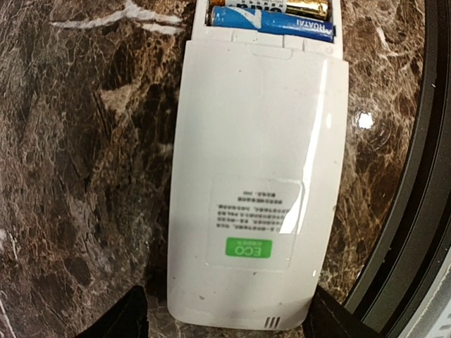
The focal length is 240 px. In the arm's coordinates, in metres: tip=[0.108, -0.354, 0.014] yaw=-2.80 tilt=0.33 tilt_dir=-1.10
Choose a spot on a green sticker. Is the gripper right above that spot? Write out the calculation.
Green sticker: pixel (246, 248)
Spot straight below the gripper: (225, 297)
Error right in the picture ≈ 0.008 m
Error up in the picture ≈ 0.031 m
Picture right, in the arm's axes = (cos(yaw), sin(yaw)) = (cos(-2.80), sin(-2.80)) = (-0.942, -0.335)
Picture up, in the arm's axes = (-sin(yaw), cos(yaw)) = (0.335, -0.942)
Move = error right × picture right + error up × picture up = 0.008 × (-0.942, -0.335) + 0.031 × (0.335, -0.942) = (0.003, -0.032) m
New position = tip + move = (0.108, -0.354) + (0.003, -0.032) = (0.111, -0.386) m
Distance to move = √(0.003² + (-0.032)²) = 0.032 m
Lined up (within 0.02 m)? 0.032 ≥ 0.02, so no
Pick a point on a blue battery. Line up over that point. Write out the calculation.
Blue battery: pixel (273, 22)
Spot straight below the gripper: (225, 297)
Error right in the picture ≈ 0.018 m
Error up in the picture ≈ 0.104 m
Picture right, in the arm's axes = (cos(yaw), sin(yaw)) = (cos(-2.80), sin(-2.80)) = (-0.942, -0.335)
Picture up, in the arm's axes = (-sin(yaw), cos(yaw)) = (0.335, -0.942)
Move = error right × picture right + error up × picture up = 0.018 × (-0.942, -0.335) + 0.104 × (0.335, -0.942) = (0.018, -0.104) m
New position = tip + move = (0.108, -0.354) + (0.018, -0.104) = (0.126, -0.458) m
Distance to move = √(0.018² + (-0.104)²) = 0.106 m
Already lined up (within 0.02 m)? 0.106 ≥ 0.02, so no
